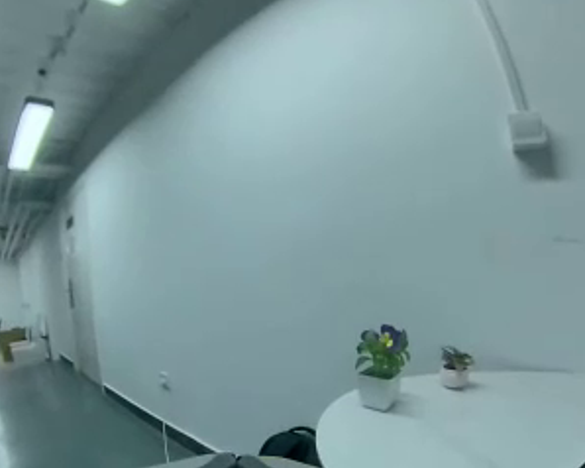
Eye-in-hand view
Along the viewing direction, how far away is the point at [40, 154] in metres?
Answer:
Roughly 2.60 metres
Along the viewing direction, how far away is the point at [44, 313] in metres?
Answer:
Roughly 3.56 metres
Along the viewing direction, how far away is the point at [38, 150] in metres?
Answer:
Roughly 2.51 metres
